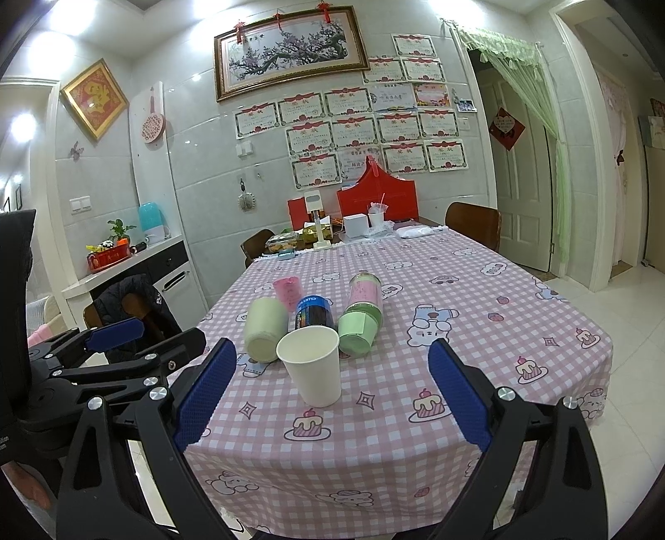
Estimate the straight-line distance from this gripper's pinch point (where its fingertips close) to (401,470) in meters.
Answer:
0.205

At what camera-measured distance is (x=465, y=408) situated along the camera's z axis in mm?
78

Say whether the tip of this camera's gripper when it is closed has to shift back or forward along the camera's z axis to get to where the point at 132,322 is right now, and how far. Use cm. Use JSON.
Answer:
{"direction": "forward", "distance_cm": 3.6}

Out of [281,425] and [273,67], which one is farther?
[273,67]

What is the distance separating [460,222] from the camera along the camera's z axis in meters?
1.074

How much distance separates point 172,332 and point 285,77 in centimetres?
155.8

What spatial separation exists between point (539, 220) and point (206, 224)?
108.27 inches

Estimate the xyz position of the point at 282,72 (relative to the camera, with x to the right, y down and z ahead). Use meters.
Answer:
(-0.298, -1.205, 1.202)

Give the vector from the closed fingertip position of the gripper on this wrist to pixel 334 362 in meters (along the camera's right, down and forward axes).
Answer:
(0.002, 0.066, 0.142)

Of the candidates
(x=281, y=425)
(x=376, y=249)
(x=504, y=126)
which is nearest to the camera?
(x=281, y=425)

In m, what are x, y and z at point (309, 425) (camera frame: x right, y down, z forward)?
(-0.026, 0.184, 0.263)

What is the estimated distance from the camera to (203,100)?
124.8 centimetres

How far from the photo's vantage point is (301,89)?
125.5 centimetres

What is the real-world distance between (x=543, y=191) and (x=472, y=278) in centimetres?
203.0

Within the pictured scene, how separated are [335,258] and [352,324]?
1.687ft

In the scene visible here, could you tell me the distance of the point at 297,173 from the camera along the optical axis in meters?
1.431

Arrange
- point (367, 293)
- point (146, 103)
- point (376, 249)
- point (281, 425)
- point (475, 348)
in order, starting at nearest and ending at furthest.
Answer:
point (281, 425)
point (475, 348)
point (367, 293)
point (376, 249)
point (146, 103)

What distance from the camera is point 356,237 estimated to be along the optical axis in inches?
44.01

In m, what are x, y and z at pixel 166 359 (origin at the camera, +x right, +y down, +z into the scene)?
(-0.085, 0.046, 0.106)

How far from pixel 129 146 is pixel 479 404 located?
7.141ft

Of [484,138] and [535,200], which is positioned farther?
[535,200]

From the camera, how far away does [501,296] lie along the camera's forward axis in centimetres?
43.5

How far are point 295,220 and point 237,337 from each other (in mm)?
979

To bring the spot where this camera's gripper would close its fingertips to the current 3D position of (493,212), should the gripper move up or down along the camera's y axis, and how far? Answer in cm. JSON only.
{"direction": "up", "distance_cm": 26.4}

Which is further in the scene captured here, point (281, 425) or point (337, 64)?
point (337, 64)

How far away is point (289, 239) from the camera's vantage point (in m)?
1.164

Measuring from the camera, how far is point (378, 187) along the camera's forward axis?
49.48 inches
